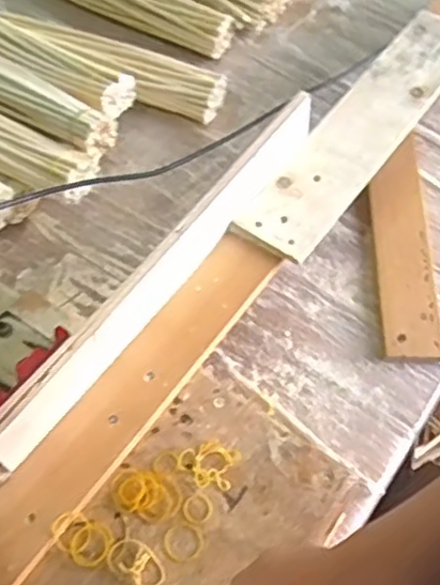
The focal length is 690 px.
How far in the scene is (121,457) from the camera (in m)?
0.56

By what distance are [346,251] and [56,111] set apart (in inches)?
14.66

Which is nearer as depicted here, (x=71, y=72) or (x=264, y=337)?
(x=264, y=337)

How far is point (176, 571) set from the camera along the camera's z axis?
1.693ft

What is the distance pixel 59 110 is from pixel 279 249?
33.8 centimetres

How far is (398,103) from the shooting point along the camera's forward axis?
717 millimetres

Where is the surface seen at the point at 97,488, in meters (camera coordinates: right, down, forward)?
(-0.095, 0.152, 0.544)

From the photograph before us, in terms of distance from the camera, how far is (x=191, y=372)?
0.59 metres

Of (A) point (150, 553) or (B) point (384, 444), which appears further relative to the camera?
(B) point (384, 444)

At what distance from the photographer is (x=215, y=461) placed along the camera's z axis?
55.4 cm

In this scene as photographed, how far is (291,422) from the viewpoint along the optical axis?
0.70m

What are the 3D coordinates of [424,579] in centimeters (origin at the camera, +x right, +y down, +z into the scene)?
(9.8, 13.8, 34.5)

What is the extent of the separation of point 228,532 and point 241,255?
0.788 feet

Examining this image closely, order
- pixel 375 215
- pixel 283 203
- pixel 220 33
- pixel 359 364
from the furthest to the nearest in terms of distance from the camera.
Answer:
pixel 220 33 > pixel 375 215 > pixel 359 364 > pixel 283 203

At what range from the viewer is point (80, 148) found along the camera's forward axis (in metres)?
0.79

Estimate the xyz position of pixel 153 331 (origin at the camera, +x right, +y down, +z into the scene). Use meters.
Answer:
(-0.058, 0.033, 0.606)

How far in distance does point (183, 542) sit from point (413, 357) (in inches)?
12.46

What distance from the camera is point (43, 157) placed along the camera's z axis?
77.3cm

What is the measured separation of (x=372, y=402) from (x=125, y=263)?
1.025 feet

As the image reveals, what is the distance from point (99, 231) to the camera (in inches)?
32.49

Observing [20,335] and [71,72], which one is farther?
[71,72]

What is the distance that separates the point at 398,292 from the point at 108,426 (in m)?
0.36

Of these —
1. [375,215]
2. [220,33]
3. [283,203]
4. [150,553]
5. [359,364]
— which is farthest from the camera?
[220,33]
